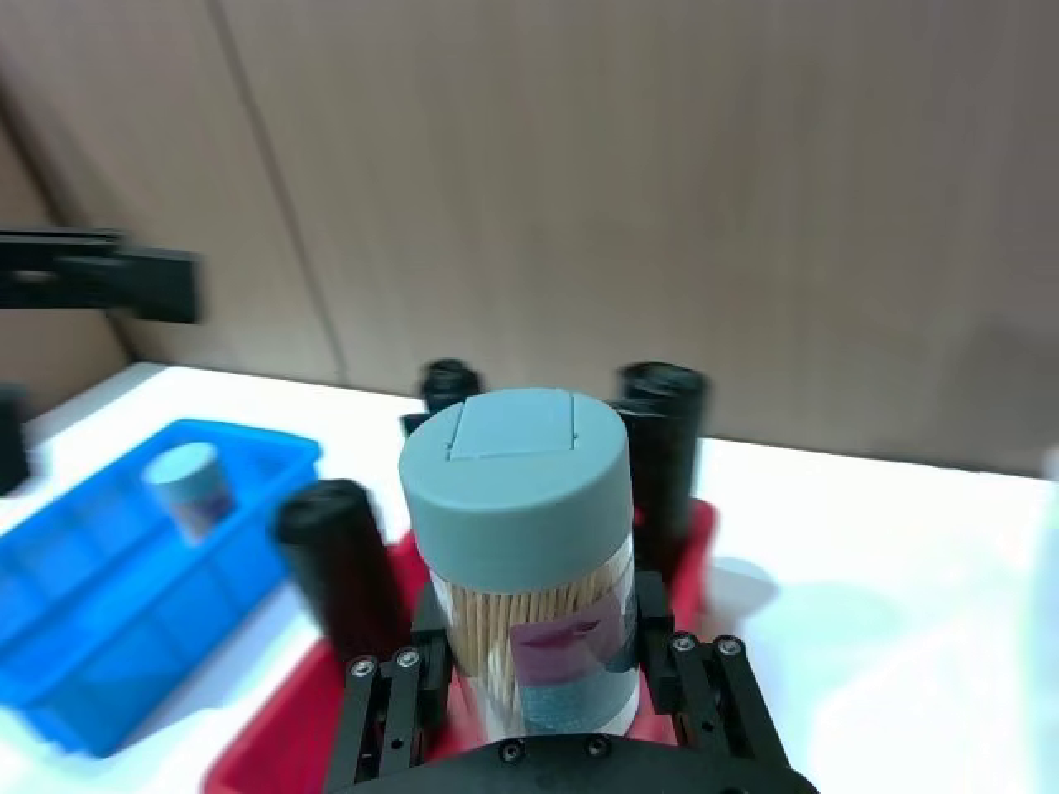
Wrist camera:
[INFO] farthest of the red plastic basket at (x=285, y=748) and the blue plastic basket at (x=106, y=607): The blue plastic basket
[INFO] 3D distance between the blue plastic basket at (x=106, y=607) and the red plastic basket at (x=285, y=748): 27.2 centimeters
